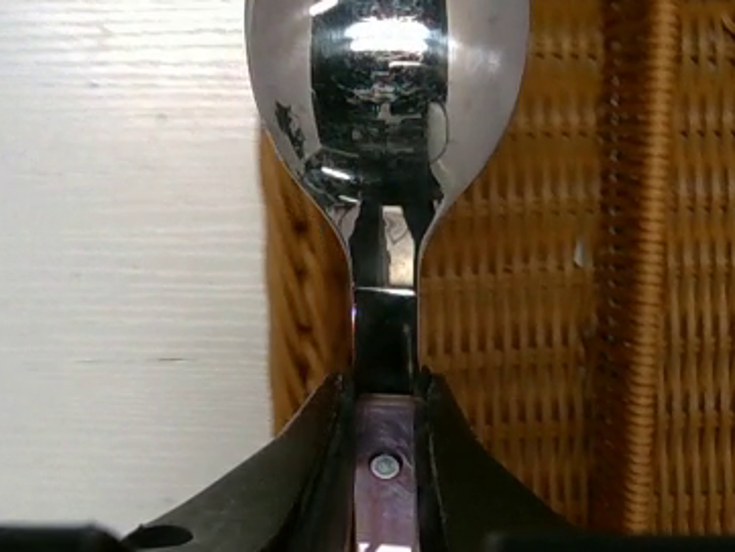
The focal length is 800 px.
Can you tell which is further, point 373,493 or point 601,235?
point 601,235

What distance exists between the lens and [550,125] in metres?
0.26

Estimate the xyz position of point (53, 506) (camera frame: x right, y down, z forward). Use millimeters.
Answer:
(-109, 81, 283)

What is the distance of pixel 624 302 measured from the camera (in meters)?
0.23

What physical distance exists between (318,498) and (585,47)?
207 mm

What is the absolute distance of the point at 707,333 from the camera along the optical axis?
269 mm

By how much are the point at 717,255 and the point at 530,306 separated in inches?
2.65

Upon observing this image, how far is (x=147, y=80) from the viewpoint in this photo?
0.866 ft

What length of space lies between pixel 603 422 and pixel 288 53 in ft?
0.57

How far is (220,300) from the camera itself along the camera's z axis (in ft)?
0.90

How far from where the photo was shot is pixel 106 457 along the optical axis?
0.920ft

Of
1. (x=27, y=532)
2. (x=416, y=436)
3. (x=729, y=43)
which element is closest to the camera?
(x=27, y=532)

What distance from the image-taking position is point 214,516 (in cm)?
8.3

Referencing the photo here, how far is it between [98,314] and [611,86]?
184 mm

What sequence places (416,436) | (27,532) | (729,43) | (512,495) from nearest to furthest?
1. (27,532)
2. (512,495)
3. (416,436)
4. (729,43)

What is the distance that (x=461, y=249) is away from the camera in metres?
0.27

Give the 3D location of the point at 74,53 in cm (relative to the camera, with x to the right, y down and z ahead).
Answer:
(-9.3, -7.1, 26.3)

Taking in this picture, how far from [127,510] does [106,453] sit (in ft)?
0.07

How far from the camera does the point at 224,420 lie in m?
0.28

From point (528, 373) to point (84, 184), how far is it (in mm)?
161

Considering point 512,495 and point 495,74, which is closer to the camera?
point 512,495

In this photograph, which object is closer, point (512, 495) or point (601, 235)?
point (512, 495)

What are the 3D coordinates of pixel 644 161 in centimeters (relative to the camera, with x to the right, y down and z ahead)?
(7.6, -3.1, 21.4)
